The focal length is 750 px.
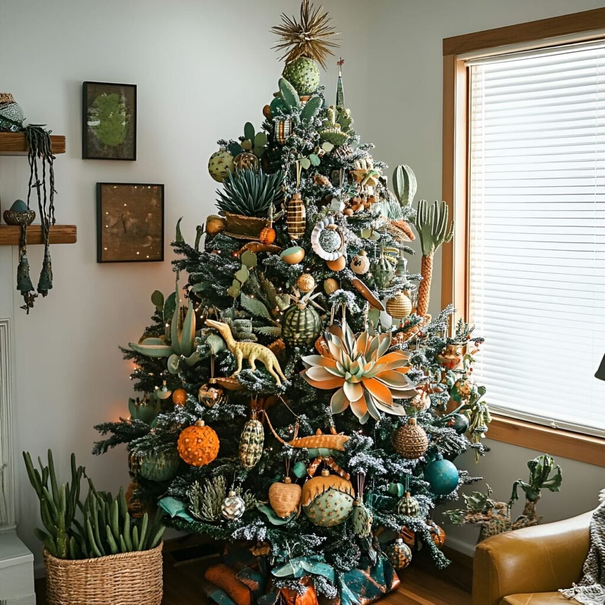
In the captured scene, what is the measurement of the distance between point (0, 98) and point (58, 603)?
1.77 meters

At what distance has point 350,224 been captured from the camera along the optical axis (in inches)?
105

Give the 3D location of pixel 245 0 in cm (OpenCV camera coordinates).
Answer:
(-26, -137, 338)

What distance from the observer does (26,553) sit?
2664mm

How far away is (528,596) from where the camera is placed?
2.19 metres

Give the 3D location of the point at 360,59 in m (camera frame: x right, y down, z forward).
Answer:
(0.29, -1.21, 3.73)

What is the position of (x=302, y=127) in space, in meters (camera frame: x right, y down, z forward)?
(0.00, -0.62, 2.63)

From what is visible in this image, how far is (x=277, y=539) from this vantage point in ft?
8.42

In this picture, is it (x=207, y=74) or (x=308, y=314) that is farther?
(x=207, y=74)

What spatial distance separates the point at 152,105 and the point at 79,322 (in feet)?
3.19

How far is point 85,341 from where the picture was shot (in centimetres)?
310

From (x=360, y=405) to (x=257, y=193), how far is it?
0.82 m

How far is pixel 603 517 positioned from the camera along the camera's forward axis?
94.3 inches

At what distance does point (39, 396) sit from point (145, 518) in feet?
2.55

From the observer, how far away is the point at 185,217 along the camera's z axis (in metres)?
3.30

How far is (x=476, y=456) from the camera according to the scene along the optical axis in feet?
10.3

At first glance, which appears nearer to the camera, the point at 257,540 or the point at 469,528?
the point at 257,540

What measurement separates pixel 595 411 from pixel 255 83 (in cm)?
205

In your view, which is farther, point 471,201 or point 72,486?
point 471,201

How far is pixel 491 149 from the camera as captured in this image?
323cm

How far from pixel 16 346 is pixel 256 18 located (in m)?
1.80
